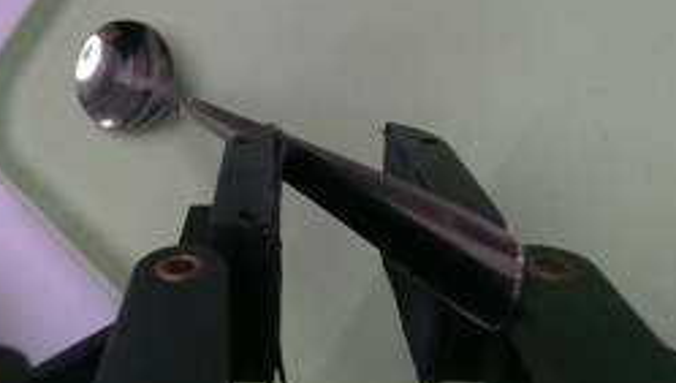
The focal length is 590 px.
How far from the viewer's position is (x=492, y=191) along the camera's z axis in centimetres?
13.8

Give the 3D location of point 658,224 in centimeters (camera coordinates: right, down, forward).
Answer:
(6.3, 0.6, 12.5)

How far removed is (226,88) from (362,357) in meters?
0.086

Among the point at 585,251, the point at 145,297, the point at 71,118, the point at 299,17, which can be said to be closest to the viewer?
the point at 145,297

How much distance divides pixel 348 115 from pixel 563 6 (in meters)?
0.058

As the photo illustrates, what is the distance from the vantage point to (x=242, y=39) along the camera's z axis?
17.7 centimetres

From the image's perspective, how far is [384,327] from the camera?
0.139 m

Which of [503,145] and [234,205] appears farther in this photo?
[503,145]

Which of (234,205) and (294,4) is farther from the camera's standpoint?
(294,4)

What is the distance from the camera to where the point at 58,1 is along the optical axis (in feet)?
0.693

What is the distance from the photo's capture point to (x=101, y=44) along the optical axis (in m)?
0.177

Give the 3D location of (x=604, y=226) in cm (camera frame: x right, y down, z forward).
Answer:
(5.4, 0.7, 12.8)

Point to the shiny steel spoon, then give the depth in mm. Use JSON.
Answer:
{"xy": [128, 80], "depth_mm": 176}

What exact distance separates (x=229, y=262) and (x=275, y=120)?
92 millimetres

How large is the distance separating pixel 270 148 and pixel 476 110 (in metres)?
0.067

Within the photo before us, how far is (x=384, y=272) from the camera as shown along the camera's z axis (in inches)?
5.59

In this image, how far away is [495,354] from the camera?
3.05 inches

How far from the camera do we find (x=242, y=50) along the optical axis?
0.577ft
